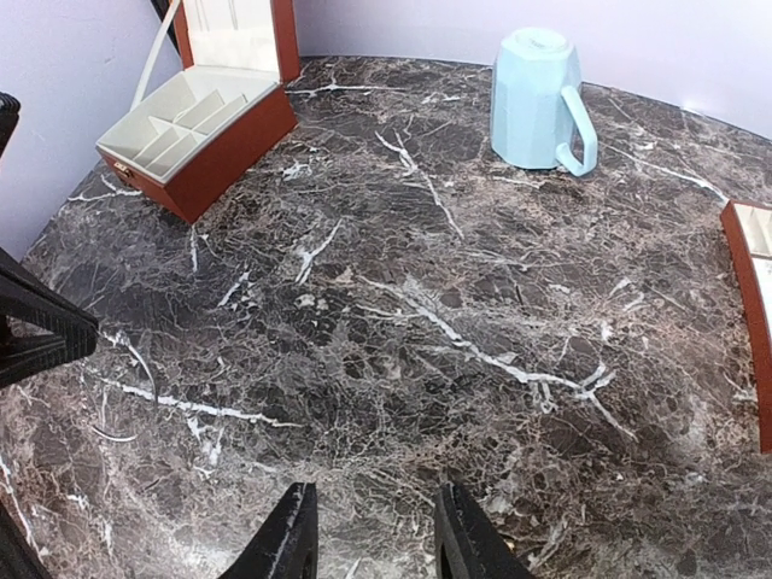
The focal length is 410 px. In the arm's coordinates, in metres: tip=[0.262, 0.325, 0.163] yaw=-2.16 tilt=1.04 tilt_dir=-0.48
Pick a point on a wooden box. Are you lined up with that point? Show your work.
Wooden box: pixel (226, 126)
Spot straight below the gripper: (422, 517)
Gap right in the picture: about -0.169 m
Gap up in the picture: about 0.338 m
Picture right, in the arm's axes = (cos(yaw), sin(yaw)) = (cos(-2.16), sin(-2.16)) = (-0.556, -0.831)
Picture up, in the arm's axes = (-sin(yaw), cos(yaw)) = (0.831, -0.556)
Move = gap right * picture right + gap up * picture up = -0.169 * (-0.556, -0.831) + 0.338 * (0.831, -0.556) = (0.375, -0.047) m
Target = tip + move = (0.262, 0.325) + (0.375, -0.047) = (0.637, 0.278) m
Length of the move = sqrt(0.375^2 + (-0.047)^2) = 0.378 m
Lined up (within 0.02 m)? 0.378 >= 0.02, so no
